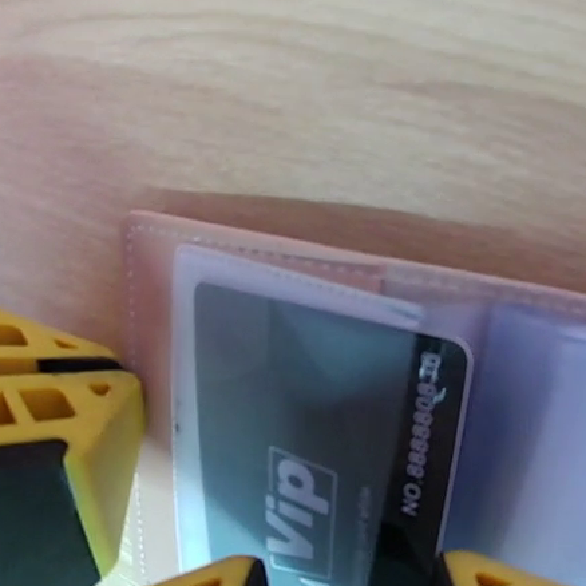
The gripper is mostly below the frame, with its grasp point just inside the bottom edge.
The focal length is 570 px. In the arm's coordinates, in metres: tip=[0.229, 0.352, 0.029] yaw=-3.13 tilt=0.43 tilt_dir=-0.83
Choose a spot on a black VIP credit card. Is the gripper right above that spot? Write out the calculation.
Black VIP credit card: pixel (323, 467)
Where the gripper would land: (359, 562)
Gap right in the picture ≈ -0.007 m
Gap up in the picture ≈ 0.018 m
Picture right, in the arm's axes = (cos(yaw), sin(yaw)) = (cos(-3.13), sin(-3.13)) = (-1.000, -0.012)
Picture up, in the arm's axes = (-sin(yaw), cos(yaw)) = (0.012, -1.000)
Move = gap right × picture right + gap up × picture up = -0.007 × (-1.000, -0.012) + 0.018 × (0.012, -1.000) = (0.007, -0.018) m
Goal = tip + move = (0.229, 0.352) + (0.007, -0.018) = (0.236, 0.334) m
Distance to move = √(0.007² + (-0.018)²) = 0.019 m
Lined up (within 0.02 m)? 0.019 < 0.02, so yes
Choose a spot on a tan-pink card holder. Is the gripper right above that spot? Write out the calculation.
Tan-pink card holder: pixel (149, 320)
Where the gripper would land: (359, 562)
Gap right in the picture ≈ -0.053 m
Gap up in the picture ≈ 0.039 m
Picture right, in the arm's axes = (cos(yaw), sin(yaw)) = (cos(-3.13), sin(-3.13)) = (-1.000, -0.012)
Picture up, in the arm's axes = (-sin(yaw), cos(yaw)) = (0.012, -1.000)
Move = gap right × picture right + gap up × picture up = -0.053 × (-1.000, -0.012) + 0.039 × (0.012, -1.000) = (0.053, -0.038) m
Goal = tip + move = (0.229, 0.352) + (0.053, -0.038) = (0.282, 0.314) m
Distance to move = √(0.053² + (-0.038)²) = 0.065 m
Lined up (within 0.02 m)? 0.065 ≥ 0.02, so no
